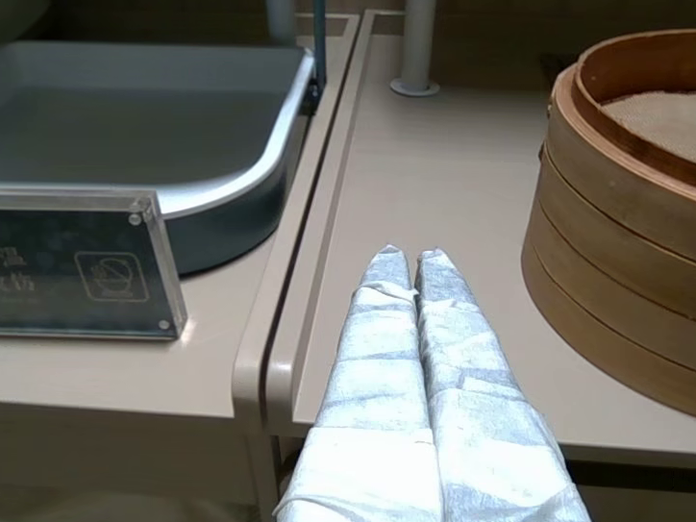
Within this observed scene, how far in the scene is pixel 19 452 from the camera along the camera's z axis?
1.221 feet

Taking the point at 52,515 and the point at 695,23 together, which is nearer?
the point at 52,515

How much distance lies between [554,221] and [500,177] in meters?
0.161

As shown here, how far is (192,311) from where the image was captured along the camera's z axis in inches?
15.53

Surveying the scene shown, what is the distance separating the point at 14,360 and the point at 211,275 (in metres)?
0.128

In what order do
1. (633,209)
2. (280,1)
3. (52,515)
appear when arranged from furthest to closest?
(280,1)
(52,515)
(633,209)

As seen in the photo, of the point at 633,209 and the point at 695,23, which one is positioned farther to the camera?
the point at 695,23

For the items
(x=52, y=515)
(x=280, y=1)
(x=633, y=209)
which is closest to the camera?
(x=633, y=209)

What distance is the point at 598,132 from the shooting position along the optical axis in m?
0.335

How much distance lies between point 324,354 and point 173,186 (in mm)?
219

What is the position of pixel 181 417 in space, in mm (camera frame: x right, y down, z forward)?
(-91, 85, 336)

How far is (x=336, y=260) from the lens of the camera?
439 millimetres

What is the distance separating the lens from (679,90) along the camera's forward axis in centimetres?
45.5

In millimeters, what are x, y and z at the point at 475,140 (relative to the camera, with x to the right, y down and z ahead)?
(116, -108, 573)

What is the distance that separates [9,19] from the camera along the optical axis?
71.1 centimetres

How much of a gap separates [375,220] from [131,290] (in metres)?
0.195

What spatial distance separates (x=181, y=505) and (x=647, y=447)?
0.287m

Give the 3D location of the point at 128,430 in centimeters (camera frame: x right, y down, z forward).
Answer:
(-12.4, 9.6, 34.8)

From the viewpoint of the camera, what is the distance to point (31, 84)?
0.654 m

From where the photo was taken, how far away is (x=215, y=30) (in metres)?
0.777

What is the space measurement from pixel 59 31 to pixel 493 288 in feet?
2.188

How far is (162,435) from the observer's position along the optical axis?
0.347m

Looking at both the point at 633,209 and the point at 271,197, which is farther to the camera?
the point at 271,197
